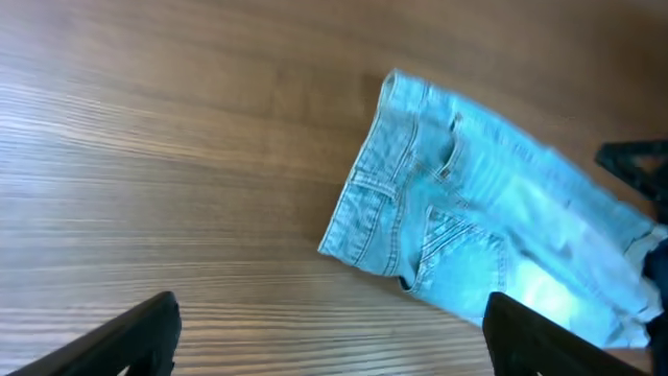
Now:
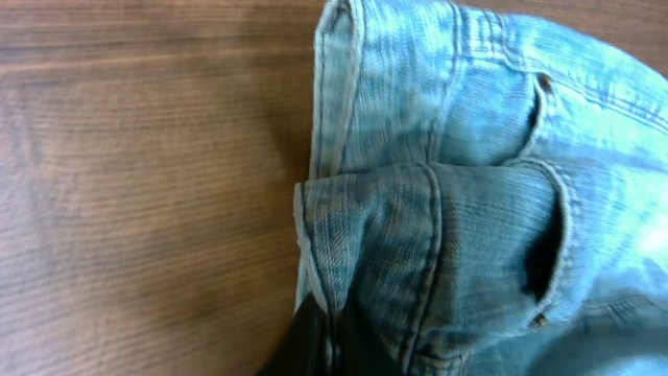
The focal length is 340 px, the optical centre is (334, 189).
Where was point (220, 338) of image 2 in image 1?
[337, 165]
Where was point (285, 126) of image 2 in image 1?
[370, 110]
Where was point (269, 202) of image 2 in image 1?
[360, 130]
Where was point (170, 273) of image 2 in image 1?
[330, 138]
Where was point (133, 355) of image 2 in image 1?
[315, 156]
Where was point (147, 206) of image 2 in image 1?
[330, 117]
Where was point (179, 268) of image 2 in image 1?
[332, 138]
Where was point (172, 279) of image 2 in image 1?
[330, 140]
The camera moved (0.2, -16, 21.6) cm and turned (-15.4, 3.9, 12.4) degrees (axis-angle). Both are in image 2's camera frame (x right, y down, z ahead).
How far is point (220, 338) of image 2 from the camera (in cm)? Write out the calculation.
In image 1: (337, 165)
Lens distortion: small
Without the rotation = (337, 165) rotated by (15.4, -3.9, -12.4) degrees = (298, 72)
Shift in y = 72 - 338 = -266 px
Pixels from centre = 72 - 189 = -117 px
Depth = (focal length · move down - pixels from centre · move ahead) / shift = (340 · (-16) - (-117) · 21.6) / (-266) = (-5440 - (-2527.2)) / (-266) = -2912.8 / (-266) = 11.0 cm
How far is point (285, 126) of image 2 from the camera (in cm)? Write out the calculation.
In image 1: (370, 110)
Lens distortion: small
Without the rotation = (370, 110) rotated by (15.4, -3.9, -12.4) degrees = (319, 1)
Shift in y = 1 - 126 = -125 px
Pixels from centre = 1 - 189 = -188 px
Depth = (focal length · move down - pixels from centre · move ahead) / shift = (340 · (-16) - (-188) · 21.6) / (-125) = (-5440 - (-4060.8)) / (-125) = -1379.2 / (-125) = 11.0 cm
